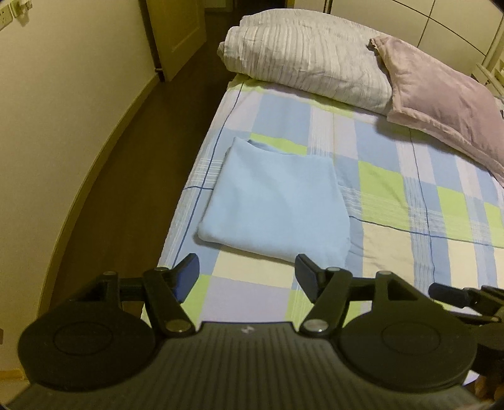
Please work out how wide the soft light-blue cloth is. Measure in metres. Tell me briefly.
About 0.286 meters, judging by the image.

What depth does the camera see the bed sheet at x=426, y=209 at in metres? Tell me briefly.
Approximately 0.500 meters.

